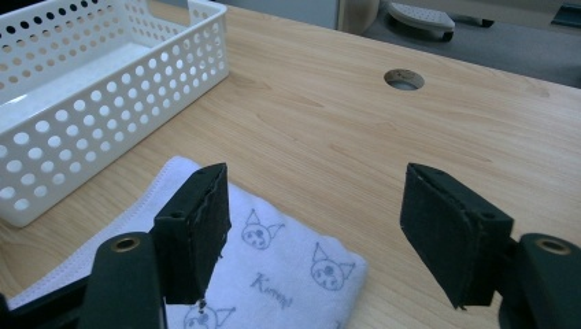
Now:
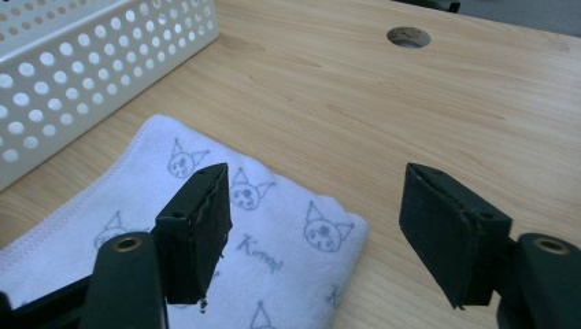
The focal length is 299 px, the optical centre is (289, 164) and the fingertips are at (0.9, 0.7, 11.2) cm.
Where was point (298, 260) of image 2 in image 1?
[306, 297]
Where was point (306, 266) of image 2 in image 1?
[313, 303]
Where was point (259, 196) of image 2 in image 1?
[270, 236]
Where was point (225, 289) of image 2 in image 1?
[241, 324]
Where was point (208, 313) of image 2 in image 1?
out of view
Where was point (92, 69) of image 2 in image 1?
[116, 111]
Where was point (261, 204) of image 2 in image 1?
[272, 244]
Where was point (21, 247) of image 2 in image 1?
[53, 281]
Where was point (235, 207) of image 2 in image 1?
[248, 246]
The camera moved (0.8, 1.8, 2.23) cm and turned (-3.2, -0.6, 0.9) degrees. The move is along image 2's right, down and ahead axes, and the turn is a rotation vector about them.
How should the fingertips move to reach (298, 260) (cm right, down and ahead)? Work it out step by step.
Same point in image 1: (306, 297)
Lens distortion: small, but the parallax is too slight for a reliable depth
Depth ≈ 15.4 cm
Right of the camera = (x - centre x) × depth / focal length = (298 - 289) × 15.4 / 299 = 0.5 cm
Down from the camera = (y - centre y) × depth / focal length = (260 - 164) × 15.4 / 299 = 4.9 cm
Offset = (right, down, depth) - fingertips = (0.5, 4.9, 15.4) - (0.9, 0.7, 11.2) = (-0.4, 4.2, 4.2) cm
Between the fingers? no
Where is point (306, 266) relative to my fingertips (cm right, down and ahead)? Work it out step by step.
Same point in image 1: (313, 303)
Lens distortion: small
Corrected for the turn = (313, 303) rotated by (3.2, 0.6, -0.9) degrees = (318, 283)
Parallax in y = 283 - 266 = 17 px
Pixels from centre = 283 - 164 = 119 px
Depth = (focal length × move down - pixels from centre × move ahead) / parallax = (299 × 1.8 - 119 × 2.23) / 17 = (538.2 - 265.37) / 17 = 272.83 / 17 = 16.0 cm
Right of the camera = (x - centre x) × depth / focal length = (306 - 289) × 16.0 / 299 = 0.9 cm
Down from the camera = (y - centre y) × depth / focal length = (266 - 164) × 16.0 / 299 = 5.5 cm
Offset = (right, down, depth) - fingertips = (0.9, 5.5, 16.0) - (0.9, 0.7, 11.2) = (0.0, 4.8, 4.8) cm
Between the fingers? no
